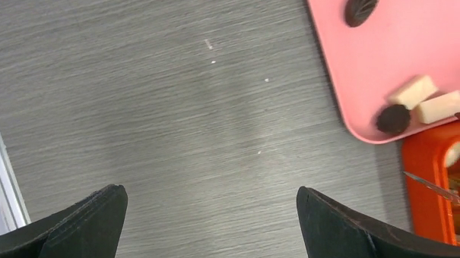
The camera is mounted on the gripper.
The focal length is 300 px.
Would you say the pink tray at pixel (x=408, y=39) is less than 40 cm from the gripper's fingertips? Yes
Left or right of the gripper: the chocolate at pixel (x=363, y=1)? right
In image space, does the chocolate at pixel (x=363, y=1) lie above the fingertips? Yes
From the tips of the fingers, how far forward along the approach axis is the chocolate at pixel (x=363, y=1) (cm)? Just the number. 19
